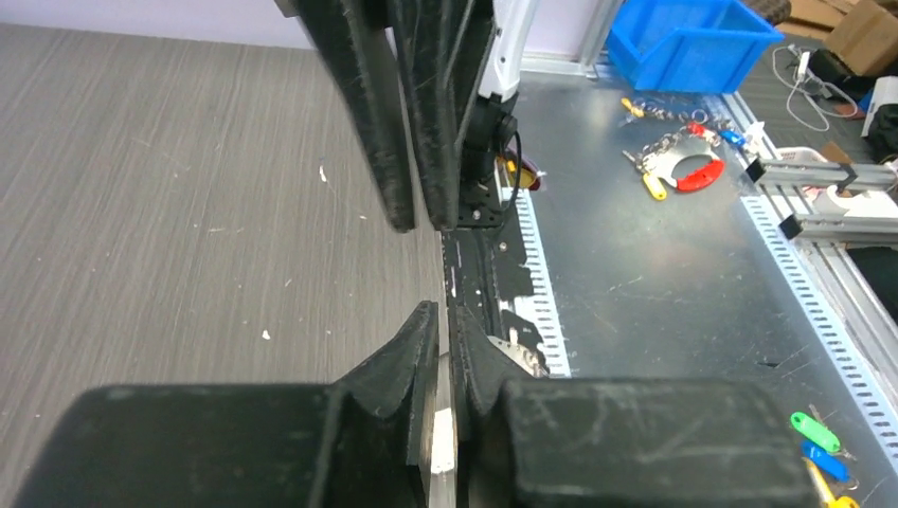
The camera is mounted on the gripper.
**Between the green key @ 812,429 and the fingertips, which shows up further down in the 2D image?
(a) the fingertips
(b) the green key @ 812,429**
(b)

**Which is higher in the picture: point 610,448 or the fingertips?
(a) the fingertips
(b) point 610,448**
(a)

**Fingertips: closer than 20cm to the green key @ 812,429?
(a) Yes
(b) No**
(a)

